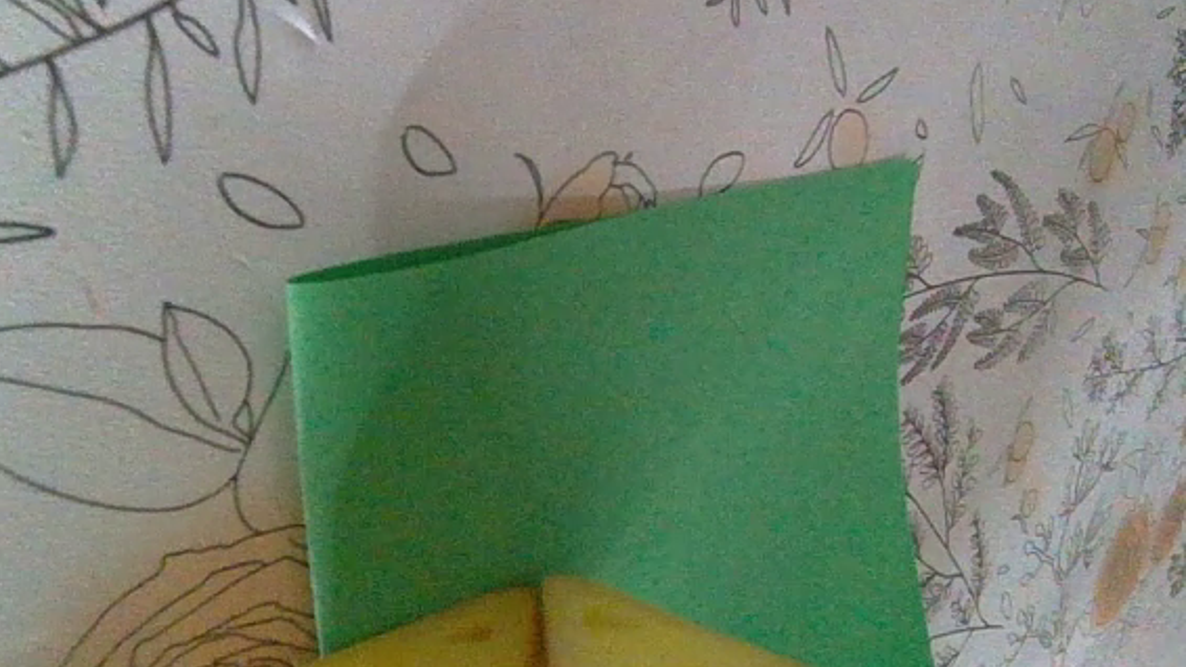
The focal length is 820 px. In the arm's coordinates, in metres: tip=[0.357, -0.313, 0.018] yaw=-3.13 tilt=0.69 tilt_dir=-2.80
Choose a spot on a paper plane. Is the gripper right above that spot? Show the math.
Paper plane: at (621, 384)
Going straight down, the gripper lands at: (534, 616)
Offset right in the picture ≈ 0.011 m
Offset up in the picture ≈ 0.026 m
Picture right, in the arm's axes = (cos(yaw), sin(yaw)) = (cos(-3.13), sin(-3.13)) = (-1.000, -0.012)
Picture up, in the arm's axes = (-sin(yaw), cos(yaw)) = (0.012, -1.000)
Move = offset right × picture right + offset up × picture up = 0.011 × (-1.000, -0.012) + 0.026 × (0.012, -1.000) = (-0.011, -0.026) m
New position = tip + move = (0.357, -0.313) + (-0.011, -0.026) = (0.346, -0.339) m
Distance to move = √((-0.011)² + (-0.026)²) = 0.028 m
Lined up (within 0.02 m)? 0.028 ≥ 0.02, so no
